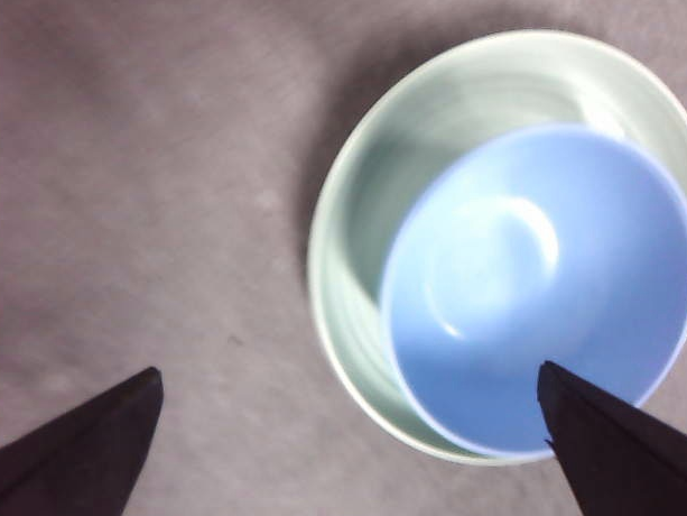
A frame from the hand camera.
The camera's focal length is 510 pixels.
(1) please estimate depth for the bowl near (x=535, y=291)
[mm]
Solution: The distance from the camera to the bowl near (x=535, y=291) is 256 mm.
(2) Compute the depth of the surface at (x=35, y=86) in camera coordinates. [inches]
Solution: The distance between the lens and the surface at (x=35, y=86) is 8.3 in.
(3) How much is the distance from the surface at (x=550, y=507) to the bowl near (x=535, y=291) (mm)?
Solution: Between the surface at (x=550, y=507) and the bowl near (x=535, y=291), the distance is 138 mm.
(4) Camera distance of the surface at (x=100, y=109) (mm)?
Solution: Measured from the camera, the surface at (x=100, y=109) is 216 mm away.
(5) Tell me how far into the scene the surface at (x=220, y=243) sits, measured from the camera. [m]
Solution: Along the camera's viewing axis, the surface at (x=220, y=243) is 0.235 m out.
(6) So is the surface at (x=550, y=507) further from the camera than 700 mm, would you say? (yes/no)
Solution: No.
